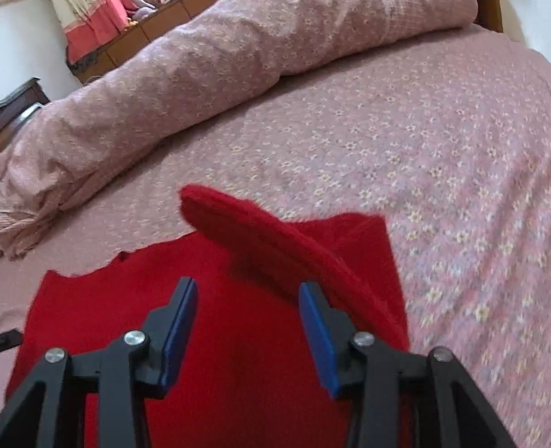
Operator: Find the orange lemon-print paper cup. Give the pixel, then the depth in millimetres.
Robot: Not found.
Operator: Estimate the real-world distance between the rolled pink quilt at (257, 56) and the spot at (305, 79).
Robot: 90 millimeters.
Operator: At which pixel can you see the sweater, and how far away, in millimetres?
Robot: (212, 335), 179 millimeters
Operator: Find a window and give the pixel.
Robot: Not visible.
